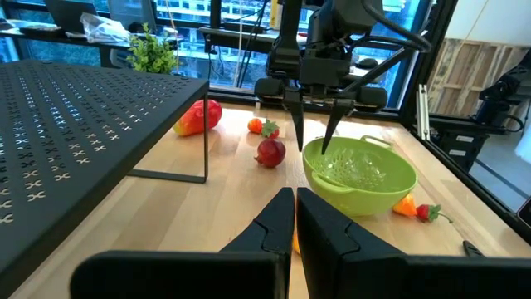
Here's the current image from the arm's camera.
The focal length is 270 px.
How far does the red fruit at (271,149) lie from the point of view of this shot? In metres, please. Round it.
Approx. 0.45 m.
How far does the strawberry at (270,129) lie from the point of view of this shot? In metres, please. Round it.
Approx. 0.56 m.
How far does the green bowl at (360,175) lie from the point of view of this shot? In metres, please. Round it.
Approx. 0.40 m.
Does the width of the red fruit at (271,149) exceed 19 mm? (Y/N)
Y.
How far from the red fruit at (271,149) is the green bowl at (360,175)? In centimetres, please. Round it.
Approx. 15 cm.
